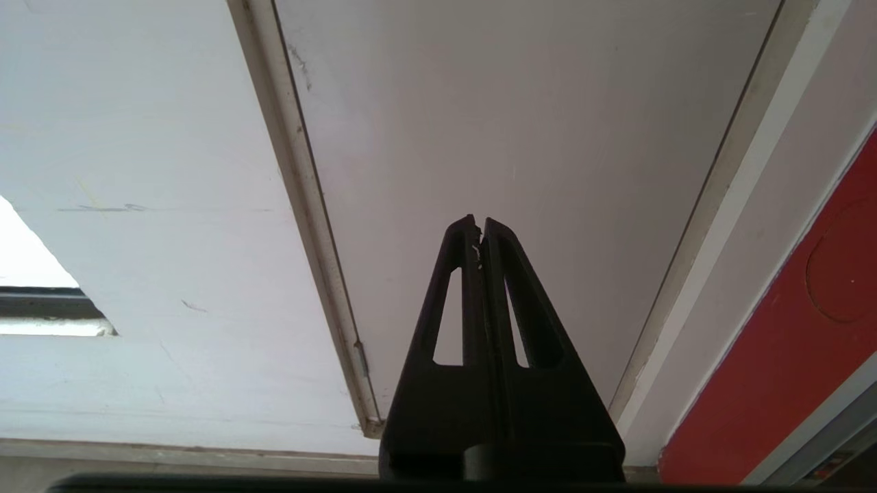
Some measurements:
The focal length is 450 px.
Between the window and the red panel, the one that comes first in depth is the red panel.
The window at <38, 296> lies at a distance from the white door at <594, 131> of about 107.1 centimetres.
